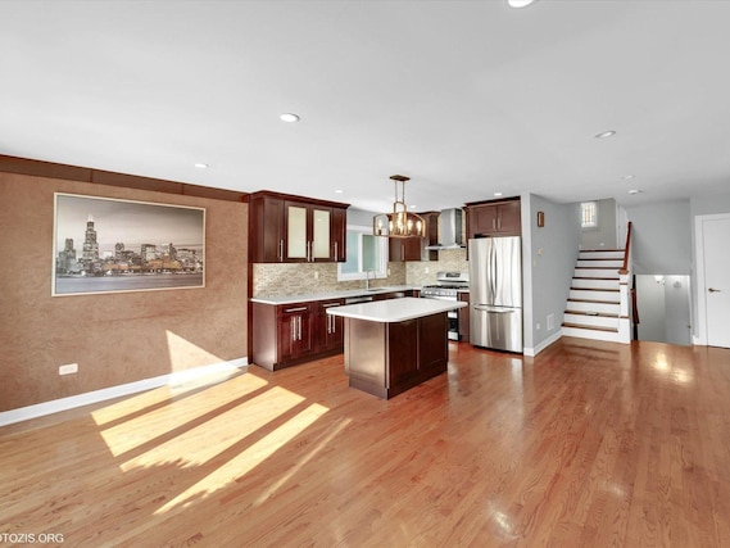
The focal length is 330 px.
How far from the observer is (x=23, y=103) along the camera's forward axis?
7.16ft

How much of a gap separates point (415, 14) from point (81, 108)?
2217 millimetres

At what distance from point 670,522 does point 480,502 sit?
98cm

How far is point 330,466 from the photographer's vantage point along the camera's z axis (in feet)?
7.73

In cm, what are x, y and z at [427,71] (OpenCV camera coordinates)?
(34, -108, 176)

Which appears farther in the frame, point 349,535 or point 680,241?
point 680,241

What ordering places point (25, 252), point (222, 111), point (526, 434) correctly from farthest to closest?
point (25, 252) → point (526, 434) → point (222, 111)

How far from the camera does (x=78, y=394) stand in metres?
3.56

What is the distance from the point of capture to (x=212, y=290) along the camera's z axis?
4.52 m

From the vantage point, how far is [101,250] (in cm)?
366

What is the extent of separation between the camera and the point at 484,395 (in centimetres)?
350

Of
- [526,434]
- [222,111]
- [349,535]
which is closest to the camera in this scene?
[349,535]

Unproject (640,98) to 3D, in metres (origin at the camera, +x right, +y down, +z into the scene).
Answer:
(1.73, -1.10, 2.01)

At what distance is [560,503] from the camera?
6.23ft

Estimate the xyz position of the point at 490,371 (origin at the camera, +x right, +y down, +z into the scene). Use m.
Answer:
(1.65, 1.27, 4.27)

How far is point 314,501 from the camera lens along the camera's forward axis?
6.62 feet

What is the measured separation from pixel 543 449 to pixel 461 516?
3.34ft

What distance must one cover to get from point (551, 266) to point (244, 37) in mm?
5719

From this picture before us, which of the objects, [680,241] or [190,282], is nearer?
[190,282]

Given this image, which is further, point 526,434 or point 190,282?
point 190,282

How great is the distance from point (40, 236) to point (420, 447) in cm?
401

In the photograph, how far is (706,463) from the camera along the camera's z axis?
2.20 m

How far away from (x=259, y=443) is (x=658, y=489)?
9.00 ft
